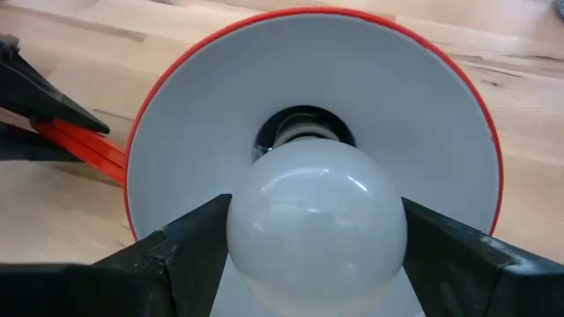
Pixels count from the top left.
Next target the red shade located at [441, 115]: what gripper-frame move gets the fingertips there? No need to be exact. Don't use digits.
Forty-three millimetres to the right, then thirty-six millimetres up, then four millimetres forward
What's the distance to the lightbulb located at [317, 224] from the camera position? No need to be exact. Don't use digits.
Seventy-nine millimetres
